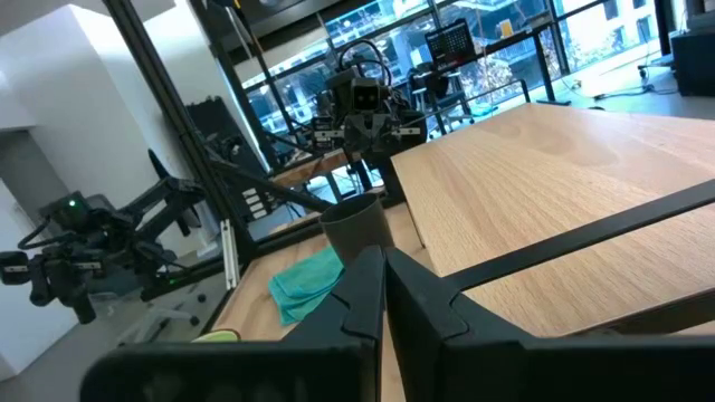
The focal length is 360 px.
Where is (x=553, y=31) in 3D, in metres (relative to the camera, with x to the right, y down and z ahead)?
(2.114, -1.812, 3.868)

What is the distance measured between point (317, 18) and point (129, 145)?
253.9cm

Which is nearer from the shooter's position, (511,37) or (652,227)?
(652,227)

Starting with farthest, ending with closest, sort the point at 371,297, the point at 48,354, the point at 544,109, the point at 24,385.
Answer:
1. the point at 48,354
2. the point at 24,385
3. the point at 544,109
4. the point at 371,297

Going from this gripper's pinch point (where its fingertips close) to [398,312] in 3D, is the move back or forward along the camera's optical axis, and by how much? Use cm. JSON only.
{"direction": "back", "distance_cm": 2.0}

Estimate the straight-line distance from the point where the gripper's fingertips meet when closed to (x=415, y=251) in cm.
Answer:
45.2

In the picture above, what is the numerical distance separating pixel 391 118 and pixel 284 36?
4386 millimetres

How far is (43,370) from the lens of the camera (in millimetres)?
2716

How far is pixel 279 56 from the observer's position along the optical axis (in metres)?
4.496

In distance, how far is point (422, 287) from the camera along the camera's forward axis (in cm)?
7.9

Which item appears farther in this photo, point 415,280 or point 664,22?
point 664,22

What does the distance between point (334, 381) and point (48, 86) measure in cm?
459.5

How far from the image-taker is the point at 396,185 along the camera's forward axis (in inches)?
30.33

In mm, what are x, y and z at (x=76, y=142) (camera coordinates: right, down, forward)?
(-2733, -563, 3497)

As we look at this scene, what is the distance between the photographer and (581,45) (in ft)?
12.780

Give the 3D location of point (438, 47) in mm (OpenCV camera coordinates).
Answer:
(856, -1608, 3806)

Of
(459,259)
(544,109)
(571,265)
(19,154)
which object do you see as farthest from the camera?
(19,154)

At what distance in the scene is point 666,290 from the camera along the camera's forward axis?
0.123 m

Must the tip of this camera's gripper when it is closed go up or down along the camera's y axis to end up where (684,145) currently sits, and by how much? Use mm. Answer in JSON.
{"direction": "up", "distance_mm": 50}

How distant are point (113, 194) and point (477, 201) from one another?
4182mm

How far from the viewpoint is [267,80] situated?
4493mm

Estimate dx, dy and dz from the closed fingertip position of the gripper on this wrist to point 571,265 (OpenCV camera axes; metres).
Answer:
(0.081, 0.009, 0.045)

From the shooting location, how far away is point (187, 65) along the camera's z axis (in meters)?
3.644

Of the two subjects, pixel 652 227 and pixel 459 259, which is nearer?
pixel 652 227

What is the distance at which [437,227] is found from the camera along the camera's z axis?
9.61 inches

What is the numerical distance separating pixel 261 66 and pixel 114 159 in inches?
78.22

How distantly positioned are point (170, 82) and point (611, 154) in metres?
0.757
